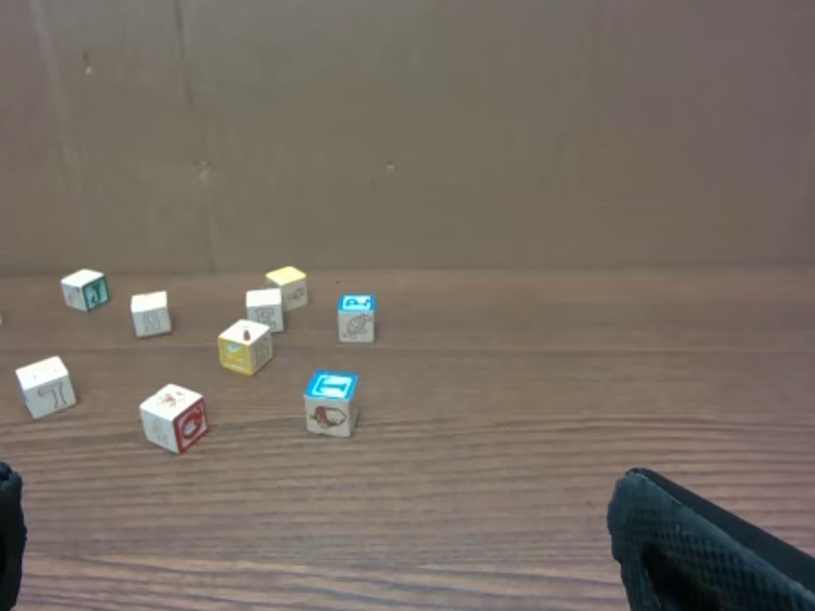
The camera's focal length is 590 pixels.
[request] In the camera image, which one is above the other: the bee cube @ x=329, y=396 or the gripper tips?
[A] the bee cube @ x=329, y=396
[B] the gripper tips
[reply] A
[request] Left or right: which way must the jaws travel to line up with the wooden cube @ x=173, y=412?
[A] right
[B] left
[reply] B
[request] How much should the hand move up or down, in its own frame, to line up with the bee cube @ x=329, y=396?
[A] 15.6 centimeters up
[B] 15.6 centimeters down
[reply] B
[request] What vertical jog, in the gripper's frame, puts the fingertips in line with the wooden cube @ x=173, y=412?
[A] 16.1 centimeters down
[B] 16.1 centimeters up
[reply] A
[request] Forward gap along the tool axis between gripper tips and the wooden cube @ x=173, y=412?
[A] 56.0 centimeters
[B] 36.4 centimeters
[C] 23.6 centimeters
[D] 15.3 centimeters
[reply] C
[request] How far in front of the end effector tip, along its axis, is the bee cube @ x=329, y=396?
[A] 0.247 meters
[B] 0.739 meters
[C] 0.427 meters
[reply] A
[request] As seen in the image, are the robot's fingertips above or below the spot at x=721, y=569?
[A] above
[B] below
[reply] A
